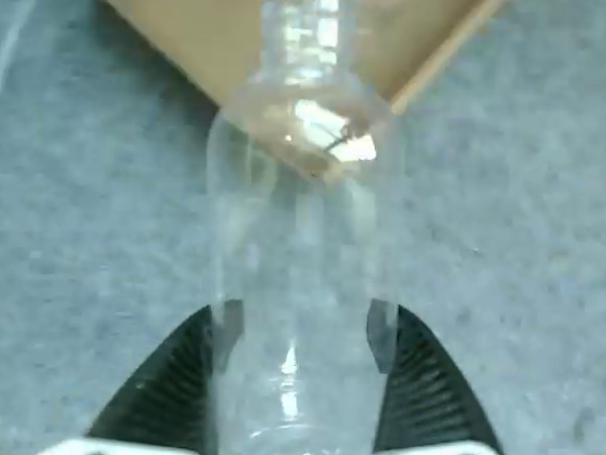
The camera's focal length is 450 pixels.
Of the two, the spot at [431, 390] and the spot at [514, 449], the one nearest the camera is the spot at [431, 390].
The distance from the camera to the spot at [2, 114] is 22.9 centimeters.
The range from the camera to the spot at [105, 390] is 24.9 centimeters.
